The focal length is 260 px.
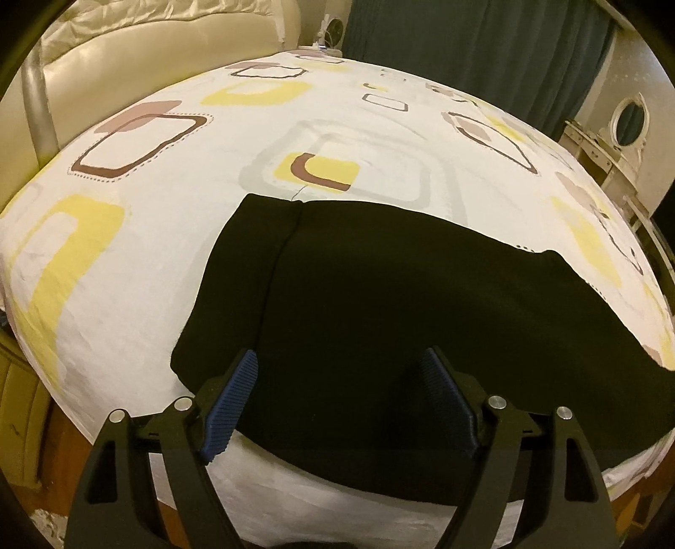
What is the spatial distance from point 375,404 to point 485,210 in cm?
26.8

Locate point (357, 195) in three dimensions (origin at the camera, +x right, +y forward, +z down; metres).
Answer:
(0.016, 0.244, -0.085)

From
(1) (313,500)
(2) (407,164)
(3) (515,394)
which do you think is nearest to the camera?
(1) (313,500)

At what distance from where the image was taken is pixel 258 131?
12.30 inches

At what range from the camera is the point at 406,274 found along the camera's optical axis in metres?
0.15

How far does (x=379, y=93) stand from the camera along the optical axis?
21.84 inches

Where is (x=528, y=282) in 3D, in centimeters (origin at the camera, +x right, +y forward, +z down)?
(16.7, 18.6, 0.1)

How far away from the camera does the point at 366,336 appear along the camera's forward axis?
132 millimetres

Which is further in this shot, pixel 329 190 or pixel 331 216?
pixel 329 190

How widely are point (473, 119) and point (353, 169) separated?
24.80 inches

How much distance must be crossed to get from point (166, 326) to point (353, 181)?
0.22m

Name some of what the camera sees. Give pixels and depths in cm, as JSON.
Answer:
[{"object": "patterned bed", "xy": [168, 236], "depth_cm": 18.0}]

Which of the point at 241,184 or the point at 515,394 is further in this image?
the point at 241,184

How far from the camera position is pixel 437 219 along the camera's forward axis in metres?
0.19

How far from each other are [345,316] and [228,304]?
6.4 cm

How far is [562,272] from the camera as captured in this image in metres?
0.21

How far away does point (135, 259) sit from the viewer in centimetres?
16.1

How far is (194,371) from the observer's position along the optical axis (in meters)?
0.12
